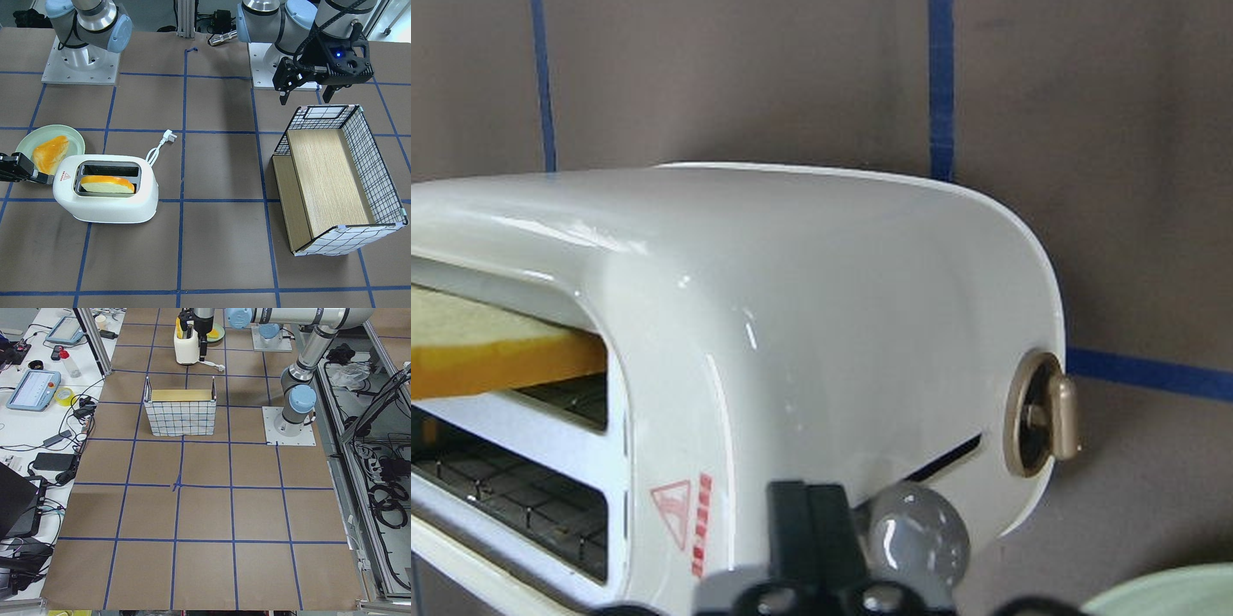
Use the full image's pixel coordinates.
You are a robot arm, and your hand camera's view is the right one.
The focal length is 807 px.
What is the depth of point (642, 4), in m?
0.399
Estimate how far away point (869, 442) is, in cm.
18.5
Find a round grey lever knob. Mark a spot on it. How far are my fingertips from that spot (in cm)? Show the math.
Where the fingertips would meet: pixel (807, 539), depth ≈ 16.0 cm
Round grey lever knob: pixel (913, 535), depth ≈ 17.1 cm
Ahead = object depth - fingertip depth = 17.1 - 16.0 = 1.1 cm
Right of the fingertips ≈ 2.3 cm
Down from the fingertips ≈ 0.3 cm
Total distance = √(ahead² + right² + down²) = √(1.1² + 2.3² + 0.3²) = 2.6 cm
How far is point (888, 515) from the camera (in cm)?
17.4
